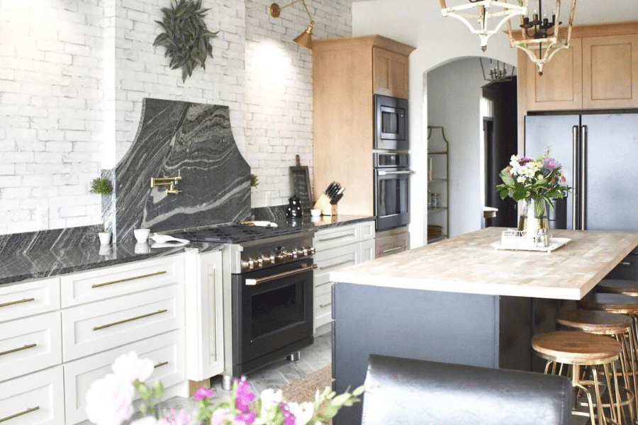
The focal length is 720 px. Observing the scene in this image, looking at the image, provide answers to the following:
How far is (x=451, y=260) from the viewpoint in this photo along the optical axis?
3.68m

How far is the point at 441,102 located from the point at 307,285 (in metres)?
5.63

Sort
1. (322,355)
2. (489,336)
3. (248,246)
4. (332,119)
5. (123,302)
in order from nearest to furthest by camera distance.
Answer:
1. (489,336)
2. (123,302)
3. (248,246)
4. (322,355)
5. (332,119)

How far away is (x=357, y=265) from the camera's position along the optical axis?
346 cm

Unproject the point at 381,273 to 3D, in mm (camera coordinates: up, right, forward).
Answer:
(-274, 283, 3244)

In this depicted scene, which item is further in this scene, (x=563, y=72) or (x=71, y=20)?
(x=563, y=72)

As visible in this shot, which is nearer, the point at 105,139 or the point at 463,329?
the point at 463,329

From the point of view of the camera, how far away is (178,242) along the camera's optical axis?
455 centimetres

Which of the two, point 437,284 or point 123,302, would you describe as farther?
point 123,302

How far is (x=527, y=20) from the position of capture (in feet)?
13.6

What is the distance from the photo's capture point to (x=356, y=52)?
6734 millimetres

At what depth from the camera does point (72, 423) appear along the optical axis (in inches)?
144

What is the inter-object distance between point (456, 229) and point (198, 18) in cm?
584

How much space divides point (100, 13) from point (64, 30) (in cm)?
30

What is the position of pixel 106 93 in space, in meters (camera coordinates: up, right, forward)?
(0.75, -1.35, 4.57)

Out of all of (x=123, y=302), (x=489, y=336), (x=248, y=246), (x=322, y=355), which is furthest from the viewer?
(x=322, y=355)

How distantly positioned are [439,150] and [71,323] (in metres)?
7.28

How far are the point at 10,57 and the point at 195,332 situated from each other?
189 centimetres

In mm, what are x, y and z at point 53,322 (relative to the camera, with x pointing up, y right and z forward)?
(-538, -1297, 3510)

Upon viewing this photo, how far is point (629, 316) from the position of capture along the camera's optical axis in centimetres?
373

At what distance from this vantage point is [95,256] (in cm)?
396

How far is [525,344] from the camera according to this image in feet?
11.9

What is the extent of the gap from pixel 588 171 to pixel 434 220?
4100mm
